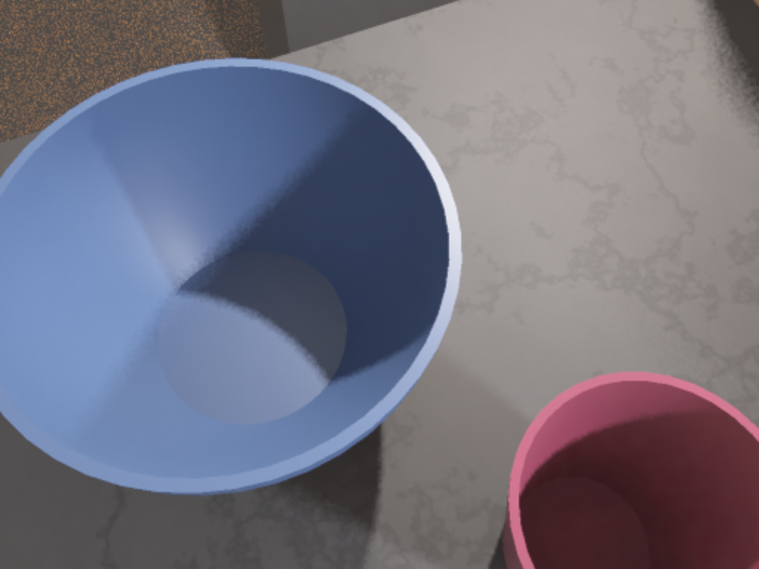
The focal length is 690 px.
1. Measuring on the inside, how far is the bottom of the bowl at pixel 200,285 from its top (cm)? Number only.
8.7
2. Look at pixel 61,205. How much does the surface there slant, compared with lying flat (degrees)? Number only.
71
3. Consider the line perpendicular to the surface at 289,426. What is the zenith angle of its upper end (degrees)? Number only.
53
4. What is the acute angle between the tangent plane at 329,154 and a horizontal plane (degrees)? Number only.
67
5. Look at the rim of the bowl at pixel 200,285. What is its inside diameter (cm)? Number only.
17.3
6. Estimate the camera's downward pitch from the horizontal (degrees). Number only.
63
